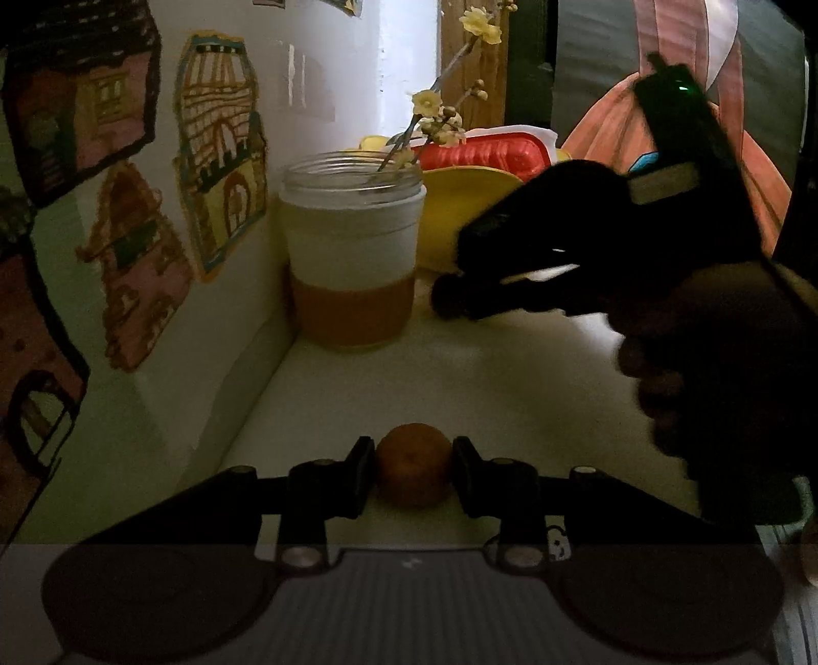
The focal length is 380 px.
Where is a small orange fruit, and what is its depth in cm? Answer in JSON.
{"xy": [414, 471], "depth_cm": 13.3}
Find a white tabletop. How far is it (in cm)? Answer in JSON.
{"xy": [512, 389], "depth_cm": 20.6}
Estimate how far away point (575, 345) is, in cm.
24.1
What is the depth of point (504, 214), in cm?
14.5
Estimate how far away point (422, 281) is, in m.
0.299
